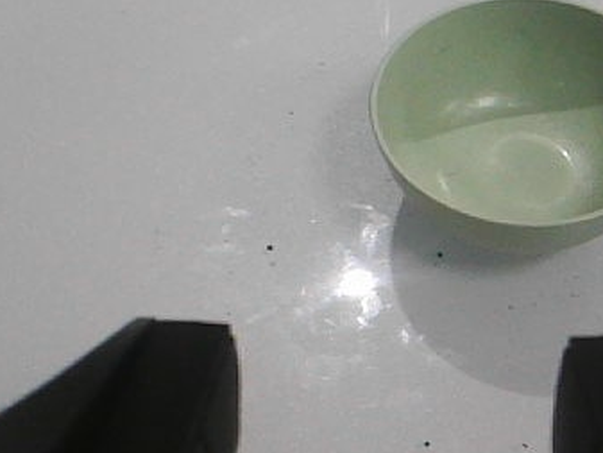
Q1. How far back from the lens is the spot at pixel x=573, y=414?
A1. ~0.103 meters

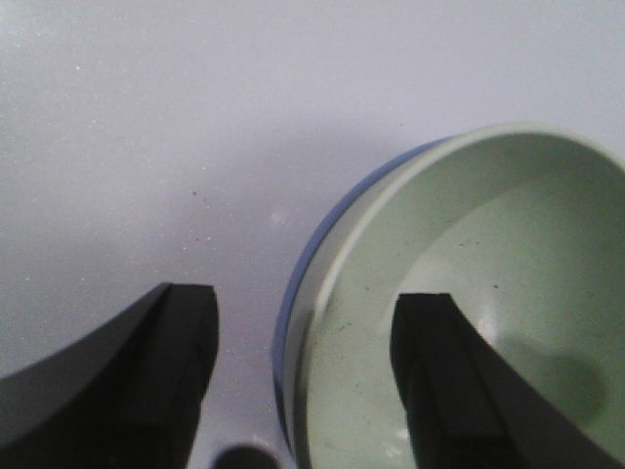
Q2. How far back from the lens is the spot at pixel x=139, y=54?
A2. ~0.183 meters

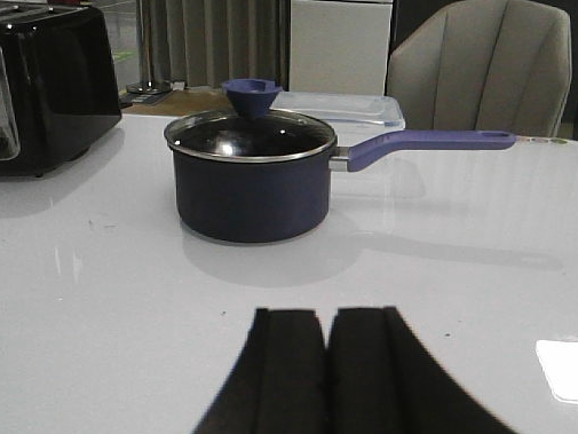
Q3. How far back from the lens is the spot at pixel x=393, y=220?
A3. ~0.606 meters

